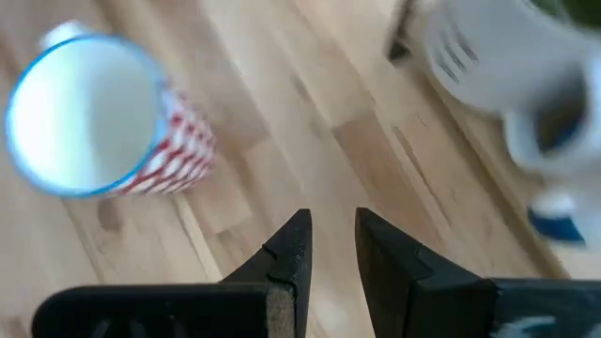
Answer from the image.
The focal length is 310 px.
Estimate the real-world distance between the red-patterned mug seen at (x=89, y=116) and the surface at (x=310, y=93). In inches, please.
About 6.1 in
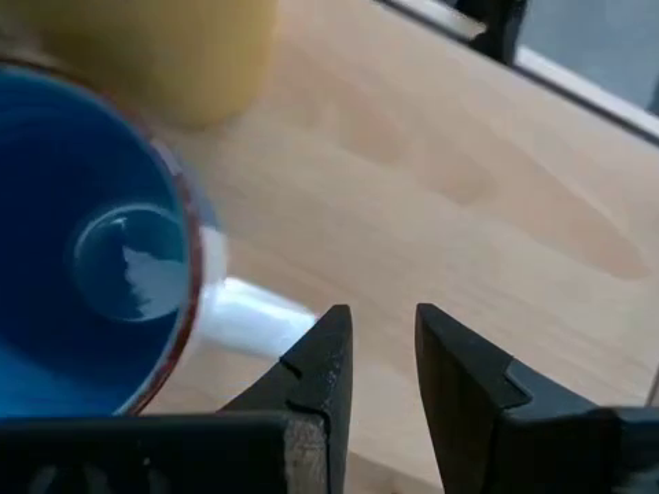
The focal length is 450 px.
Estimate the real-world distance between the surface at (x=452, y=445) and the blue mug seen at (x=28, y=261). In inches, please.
About 6.6 in
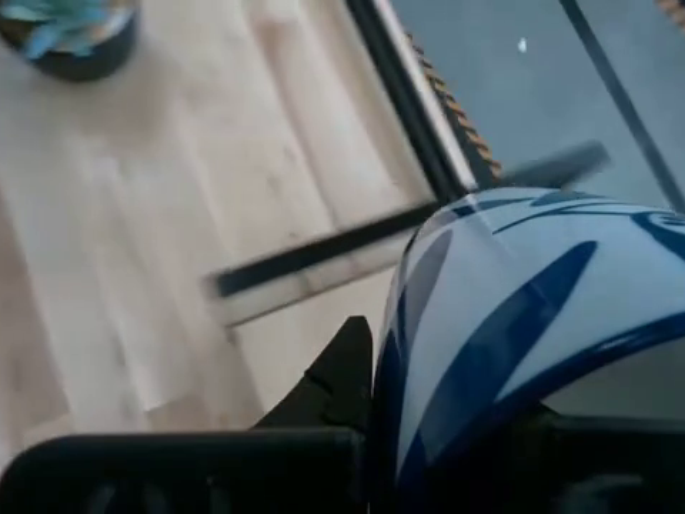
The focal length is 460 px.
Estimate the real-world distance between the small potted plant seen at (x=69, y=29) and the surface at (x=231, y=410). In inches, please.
About 11.0 in
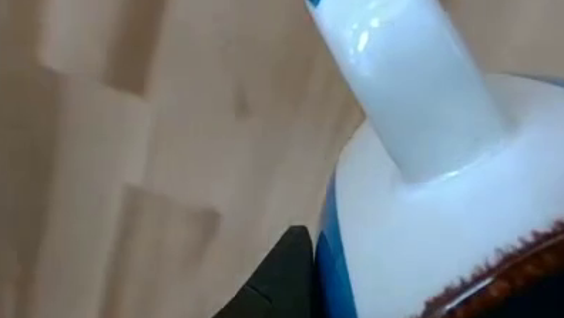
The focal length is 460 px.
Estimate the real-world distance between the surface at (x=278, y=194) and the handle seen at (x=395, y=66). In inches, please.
About 5.7 in
